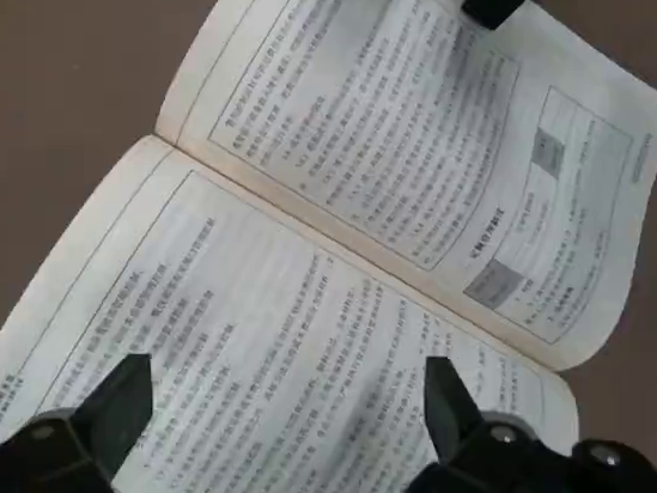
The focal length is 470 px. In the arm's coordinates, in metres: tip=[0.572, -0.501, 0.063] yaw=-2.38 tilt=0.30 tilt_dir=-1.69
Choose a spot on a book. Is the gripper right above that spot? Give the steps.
Book: at (373, 184)
Where the gripper would land: (280, 346)
Gap right in the picture ≈ 0.043 m
Gap up in the picture ≈ 0.065 m
Picture right, in the arm's axes = (cos(yaw), sin(yaw)) = (cos(-2.38), sin(-2.38)) = (-0.724, -0.690)
Picture up, in the arm's axes = (-sin(yaw), cos(yaw)) = (0.690, -0.724)
Move = gap right · picture right + gap up · picture up = 0.043 · (-0.724, -0.690) + 0.065 · (0.690, -0.724) = (0.014, -0.077) m
Goal = tip + move = (0.572, -0.501) + (0.014, -0.077) = (0.586, -0.578) m
Distance to move = √(0.014² + (-0.077)²) = 0.078 m
Lined up (within 0.02 m)? 0.078 ≥ 0.02, so no
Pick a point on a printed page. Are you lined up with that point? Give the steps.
Printed page: at (482, 163)
Where the gripper would land: (280, 346)
Gap right in the picture ≈ 0.097 m
Gap up in the picture ≈ 0.077 m
Picture right, in the arm's axes = (cos(yaw), sin(yaw)) = (cos(-2.38), sin(-2.38)) = (-0.724, -0.690)
Picture up, in the arm's axes = (-sin(yaw), cos(yaw)) = (0.690, -0.724)
Move = gap right · picture right + gap up · picture up = 0.097 · (-0.724, -0.690) + 0.077 · (0.690, -0.724) = (-0.017, -0.123) m
Goal = tip + move = (0.572, -0.501) + (-0.017, -0.123) = (0.555, -0.624) m
Distance to move = √((-0.017)² + (-0.123)²) = 0.124 m
Lined up (within 0.02 m)? 0.124 ≥ 0.02, so no
